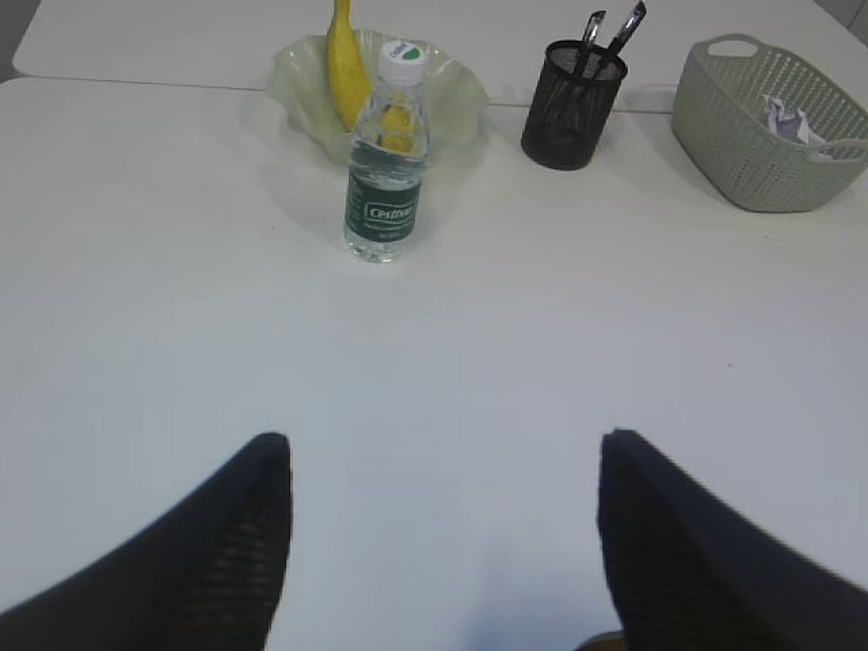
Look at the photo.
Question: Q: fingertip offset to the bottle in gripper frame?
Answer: 1.5 inches to the left / 0.5 inches up / 15.3 inches forward.

